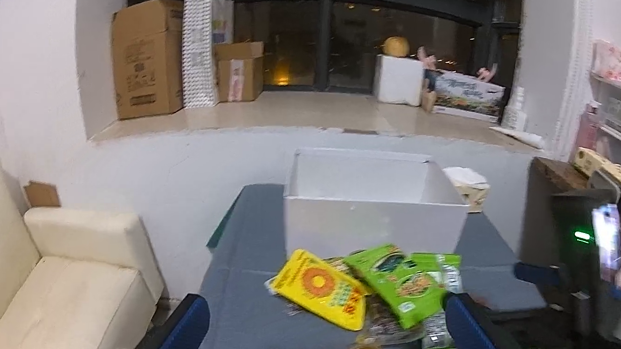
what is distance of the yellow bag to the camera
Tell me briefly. Close to 37.8 centimetres.
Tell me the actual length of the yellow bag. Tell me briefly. About 12.7 centimetres, I think.
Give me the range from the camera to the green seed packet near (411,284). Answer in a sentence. The green seed packet near (411,284) sits about 34.8 centimetres away.
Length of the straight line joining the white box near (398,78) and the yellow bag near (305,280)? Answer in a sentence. I get 86.6 centimetres.
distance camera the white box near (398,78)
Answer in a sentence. It's about 94.9 centimetres away.
